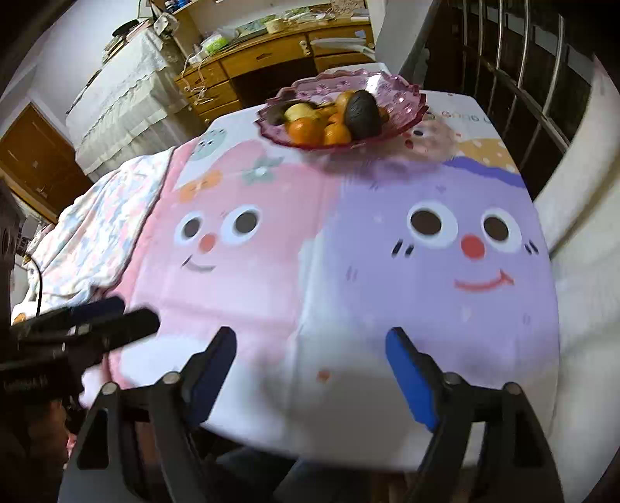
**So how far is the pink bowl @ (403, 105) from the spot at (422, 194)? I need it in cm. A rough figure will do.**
17 centimeters

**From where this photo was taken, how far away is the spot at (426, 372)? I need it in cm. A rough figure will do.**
8 centimeters

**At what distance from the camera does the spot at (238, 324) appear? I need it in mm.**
272 millimeters

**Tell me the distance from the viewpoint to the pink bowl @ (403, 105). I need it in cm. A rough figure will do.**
30 centimeters

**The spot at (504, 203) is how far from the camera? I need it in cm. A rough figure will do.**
24 centimeters

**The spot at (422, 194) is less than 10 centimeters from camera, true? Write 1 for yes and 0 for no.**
0

